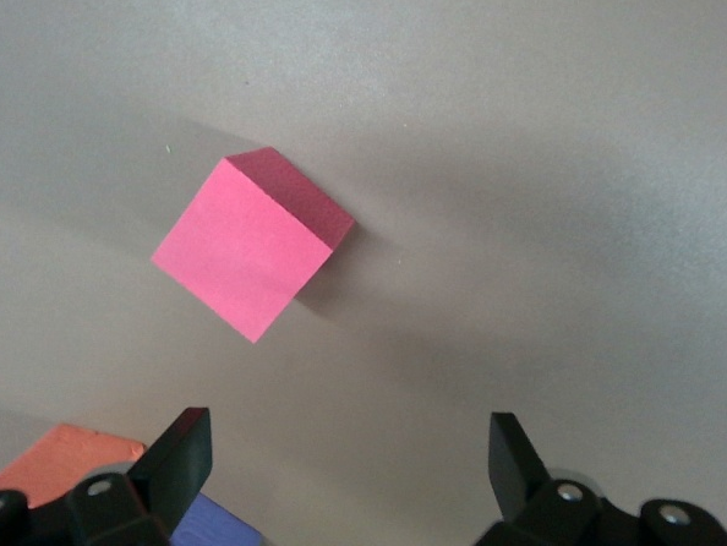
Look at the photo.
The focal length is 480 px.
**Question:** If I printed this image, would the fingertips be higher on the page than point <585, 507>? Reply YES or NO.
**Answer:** YES.

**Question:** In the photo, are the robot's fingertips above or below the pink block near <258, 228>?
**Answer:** The robot's fingertips appear below the pink block near <258, 228> in the photo.

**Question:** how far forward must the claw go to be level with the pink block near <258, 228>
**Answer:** 4 cm ahead.

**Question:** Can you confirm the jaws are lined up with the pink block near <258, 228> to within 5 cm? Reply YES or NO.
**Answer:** NO.

